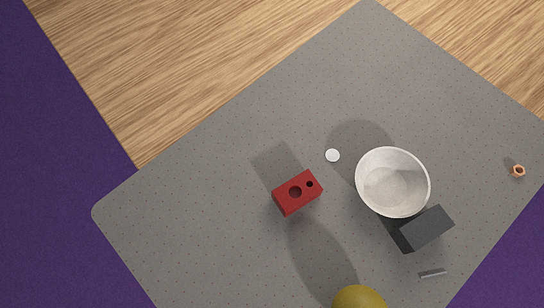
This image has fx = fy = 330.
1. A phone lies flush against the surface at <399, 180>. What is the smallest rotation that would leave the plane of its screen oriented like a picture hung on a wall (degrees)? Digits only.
89
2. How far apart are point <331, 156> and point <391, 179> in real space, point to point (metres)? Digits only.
0.091
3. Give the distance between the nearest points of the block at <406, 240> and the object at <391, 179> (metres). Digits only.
0.004
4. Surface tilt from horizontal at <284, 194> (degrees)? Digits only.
0
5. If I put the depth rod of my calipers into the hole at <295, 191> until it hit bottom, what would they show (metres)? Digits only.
0.010
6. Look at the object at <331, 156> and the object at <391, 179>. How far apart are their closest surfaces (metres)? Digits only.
0.037
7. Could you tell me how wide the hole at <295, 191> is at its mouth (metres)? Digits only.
0.018
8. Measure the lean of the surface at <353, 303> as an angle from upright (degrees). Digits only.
55
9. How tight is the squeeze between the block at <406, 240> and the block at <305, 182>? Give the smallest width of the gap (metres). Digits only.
0.105
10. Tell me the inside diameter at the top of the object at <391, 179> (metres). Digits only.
0.095
